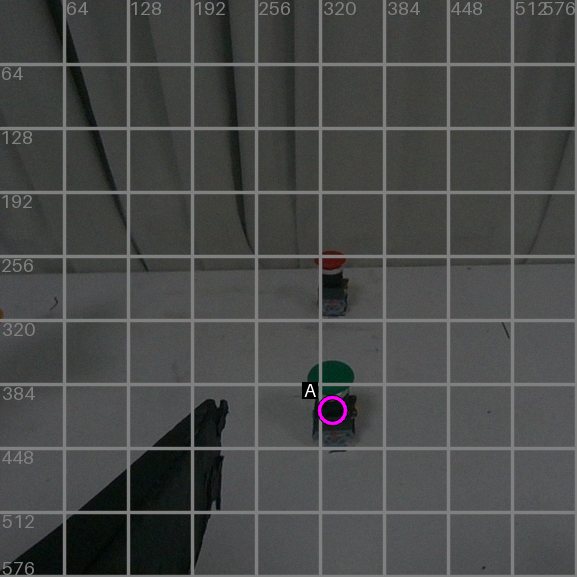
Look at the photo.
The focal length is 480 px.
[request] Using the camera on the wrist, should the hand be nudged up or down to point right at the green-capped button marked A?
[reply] Down.
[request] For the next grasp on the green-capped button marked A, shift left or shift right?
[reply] Left.
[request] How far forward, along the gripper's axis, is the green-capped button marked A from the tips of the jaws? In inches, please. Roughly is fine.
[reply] 9 inches.
